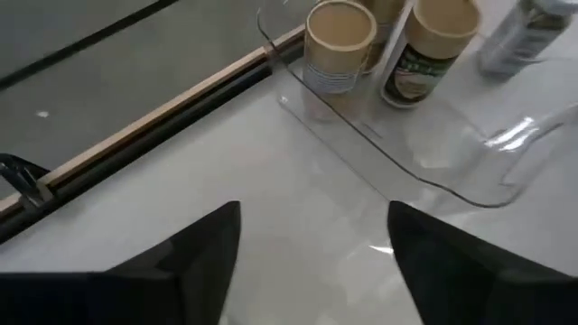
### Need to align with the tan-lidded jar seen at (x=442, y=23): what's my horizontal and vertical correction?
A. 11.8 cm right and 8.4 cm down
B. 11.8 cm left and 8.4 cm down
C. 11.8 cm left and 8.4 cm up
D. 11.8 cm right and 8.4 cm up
D.

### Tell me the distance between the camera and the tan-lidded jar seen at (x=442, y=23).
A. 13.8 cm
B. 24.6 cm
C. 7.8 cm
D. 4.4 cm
B.

